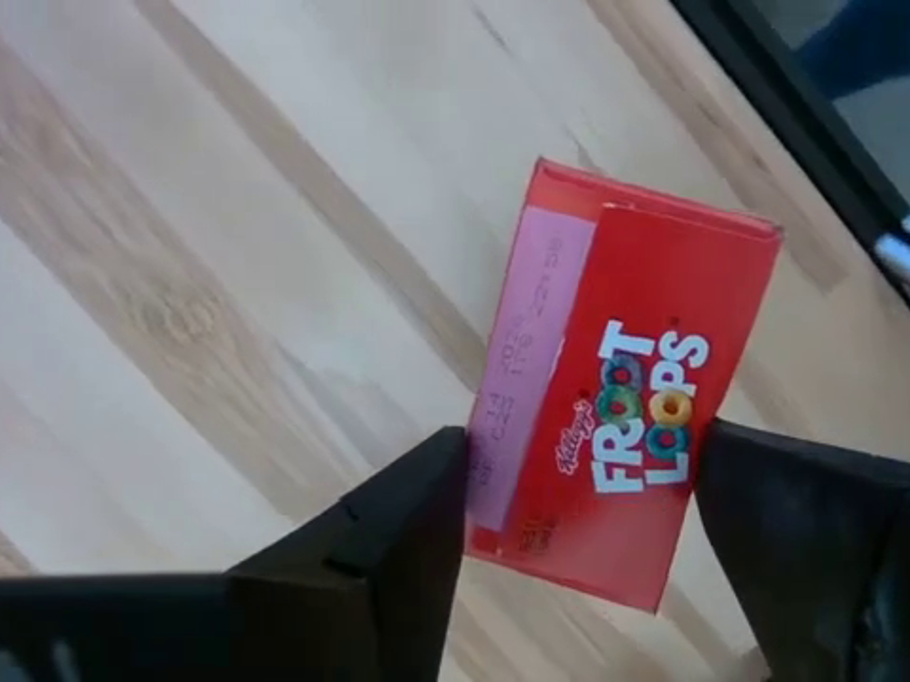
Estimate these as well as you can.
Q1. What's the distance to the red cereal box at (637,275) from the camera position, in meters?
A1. 0.097 m.

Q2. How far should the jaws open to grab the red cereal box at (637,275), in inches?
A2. I'd say 1.5 in.

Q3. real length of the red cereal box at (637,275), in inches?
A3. Estimated 2.6 in.

